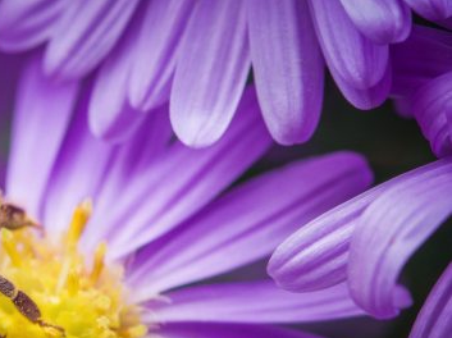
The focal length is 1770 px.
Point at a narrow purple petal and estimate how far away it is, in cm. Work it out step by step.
Position in the image: (247, 222)
Endpoints: (129, 283), (363, 160)
Apparent span = sqrt((363 - 129)**2 + (283 - 160)**2) = 264 px
True span ~ 1.2 cm
Distance from the camera = focal length * true span / apparent span = 1770 * 1.2 / 264 = 8.0 cm
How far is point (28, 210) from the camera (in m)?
0.085
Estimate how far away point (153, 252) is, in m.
0.082
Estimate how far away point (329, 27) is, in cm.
7.2
